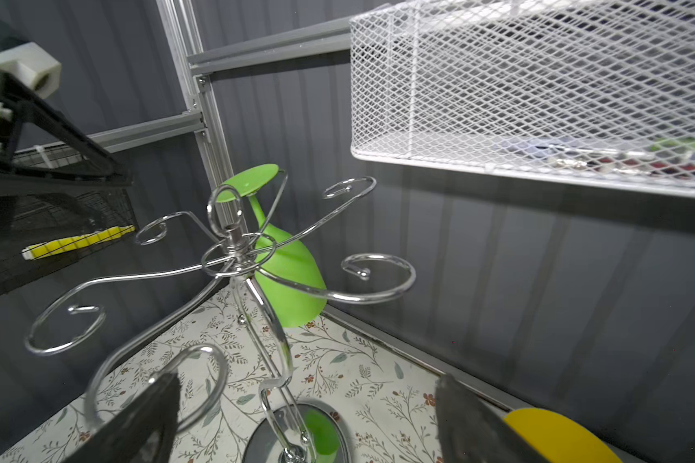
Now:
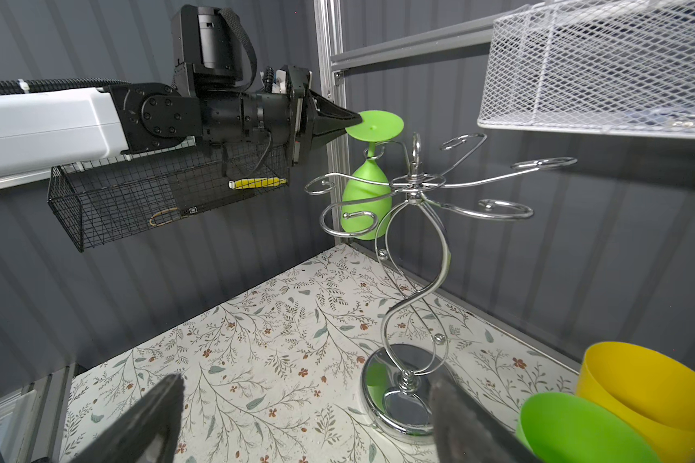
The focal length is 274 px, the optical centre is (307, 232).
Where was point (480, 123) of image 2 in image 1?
[354, 153]
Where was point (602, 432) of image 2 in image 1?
out of view
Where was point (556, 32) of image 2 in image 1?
[421, 40]
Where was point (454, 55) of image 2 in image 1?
[324, 62]
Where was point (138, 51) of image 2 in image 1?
out of view
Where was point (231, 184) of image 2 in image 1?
[27, 254]
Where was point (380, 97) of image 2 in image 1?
[254, 109]
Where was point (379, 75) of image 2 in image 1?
[248, 81]
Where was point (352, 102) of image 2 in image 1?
[225, 113]
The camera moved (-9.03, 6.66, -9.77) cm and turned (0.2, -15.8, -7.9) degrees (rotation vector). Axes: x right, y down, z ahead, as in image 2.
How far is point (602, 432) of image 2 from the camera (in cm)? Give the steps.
Same point in image 1: out of view, so can't triangulate
Estimated depth ≈ 22.7 cm
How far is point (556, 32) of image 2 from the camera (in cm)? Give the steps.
Same point in image 1: (421, 40)
Lens distortion: small, but non-square pixels can throw off triangulation
Estimated depth ≈ 26.1 cm
